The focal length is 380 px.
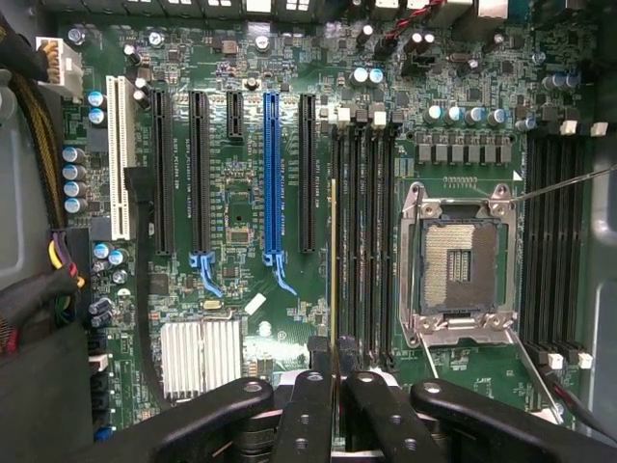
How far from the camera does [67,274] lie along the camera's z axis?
16.2 centimetres

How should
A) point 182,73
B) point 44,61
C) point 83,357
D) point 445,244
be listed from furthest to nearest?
point 445,244 > point 182,73 > point 83,357 > point 44,61

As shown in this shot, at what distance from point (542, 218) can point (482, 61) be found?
0.345 ft

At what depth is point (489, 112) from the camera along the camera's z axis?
232 mm

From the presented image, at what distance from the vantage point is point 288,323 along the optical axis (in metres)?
0.229

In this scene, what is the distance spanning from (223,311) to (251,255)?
3.7cm

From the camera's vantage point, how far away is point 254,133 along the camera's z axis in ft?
0.716

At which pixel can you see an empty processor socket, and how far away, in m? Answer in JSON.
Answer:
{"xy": [462, 266], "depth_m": 0.237}

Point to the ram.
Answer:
(334, 281)

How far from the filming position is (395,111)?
0.689 feet

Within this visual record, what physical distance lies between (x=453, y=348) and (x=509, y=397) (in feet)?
0.177

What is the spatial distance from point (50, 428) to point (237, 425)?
0.118m

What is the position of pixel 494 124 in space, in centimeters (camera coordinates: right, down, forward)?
(11.4, -6.8, 23.1)

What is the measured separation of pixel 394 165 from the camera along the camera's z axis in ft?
0.749

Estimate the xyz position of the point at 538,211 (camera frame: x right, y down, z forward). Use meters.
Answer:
(0.146, -0.016, 0.237)

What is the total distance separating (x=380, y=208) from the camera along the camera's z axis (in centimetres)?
22.9

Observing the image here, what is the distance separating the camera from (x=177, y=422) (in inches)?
3.35

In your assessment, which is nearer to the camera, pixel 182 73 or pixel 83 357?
pixel 83 357

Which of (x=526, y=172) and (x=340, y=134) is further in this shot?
(x=526, y=172)
